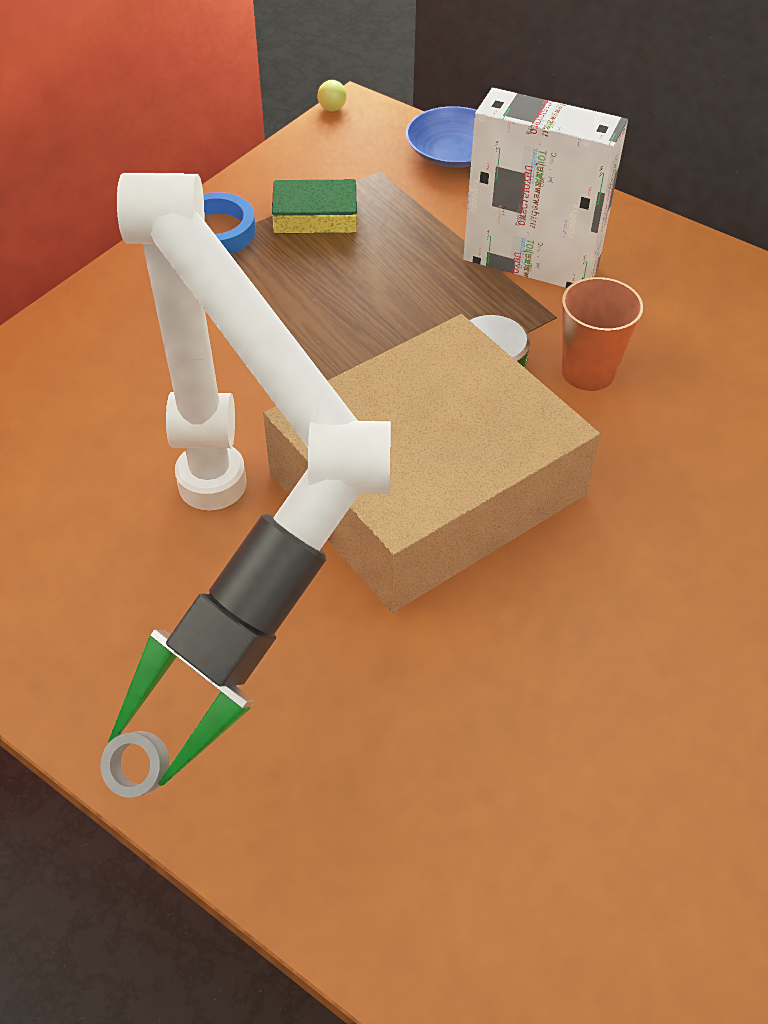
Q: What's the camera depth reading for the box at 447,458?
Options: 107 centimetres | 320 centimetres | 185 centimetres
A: 107 centimetres
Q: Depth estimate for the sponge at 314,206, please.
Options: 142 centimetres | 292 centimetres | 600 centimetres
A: 142 centimetres
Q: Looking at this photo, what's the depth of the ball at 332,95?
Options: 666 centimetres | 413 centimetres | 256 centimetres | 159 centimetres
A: 159 centimetres
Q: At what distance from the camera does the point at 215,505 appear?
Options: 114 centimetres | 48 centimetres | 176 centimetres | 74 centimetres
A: 114 centimetres
